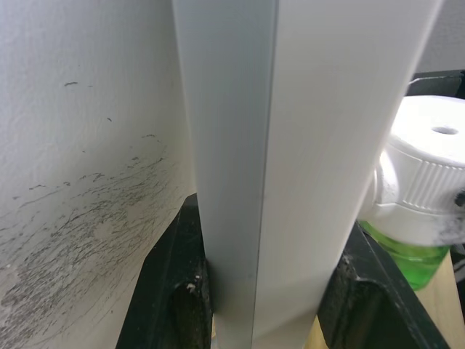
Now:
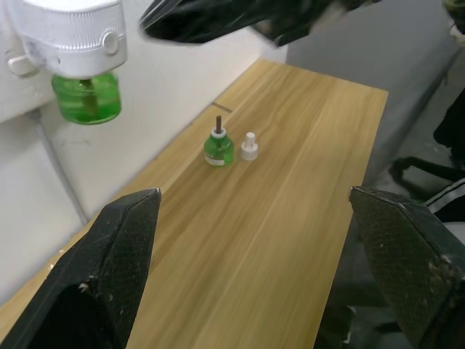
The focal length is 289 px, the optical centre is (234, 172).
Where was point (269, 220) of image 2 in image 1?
out of view
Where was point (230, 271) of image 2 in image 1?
out of view
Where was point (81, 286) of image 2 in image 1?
on the gripper
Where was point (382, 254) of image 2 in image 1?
on the gripper
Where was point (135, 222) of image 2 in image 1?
on the gripper
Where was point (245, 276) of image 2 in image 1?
out of view
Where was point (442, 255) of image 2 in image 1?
on the gripper
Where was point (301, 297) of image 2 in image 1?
out of view
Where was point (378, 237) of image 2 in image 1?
on the gripper
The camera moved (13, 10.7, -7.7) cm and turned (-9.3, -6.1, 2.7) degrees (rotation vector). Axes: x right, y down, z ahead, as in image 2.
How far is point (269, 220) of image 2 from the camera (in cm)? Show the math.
In image 1: out of view, so can't triangulate
Depth ≈ 36.3 cm
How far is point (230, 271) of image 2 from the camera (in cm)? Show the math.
In image 1: out of view, so can't triangulate
Depth ≈ 31.9 cm
